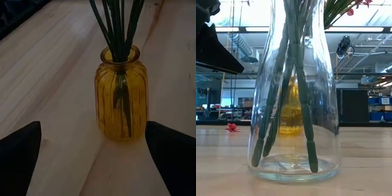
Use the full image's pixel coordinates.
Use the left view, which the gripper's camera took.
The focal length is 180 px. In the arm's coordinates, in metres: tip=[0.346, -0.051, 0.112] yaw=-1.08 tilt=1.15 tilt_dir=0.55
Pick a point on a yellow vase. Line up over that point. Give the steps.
Yellow vase: pixel (121, 93)
Going straight down, the gripper lands at: (102, 194)
Error right in the image: about 0.029 m
Error up in the image: about 0.069 m
Image right, in the arm's axes = (cos(yaw), sin(yaw)) = (cos(-1.08), sin(-1.08)) = (0.471, -0.882)
Image up, in the arm's axes = (-sin(yaw), cos(yaw)) = (0.882, 0.471)
Move = error right * image right + error up * image up = 0.029 * (0.471, -0.882) + 0.069 * (0.882, 0.471) = (0.075, 0.007) m
Target = tip + move = (0.346, -0.051) + (0.075, 0.007) = (0.421, -0.044) m
Distance to move = sqrt(0.075^2 + 0.007^2) = 0.075 m
Lined up to begin with (within 0.02 m)? 0.075 >= 0.02, so no
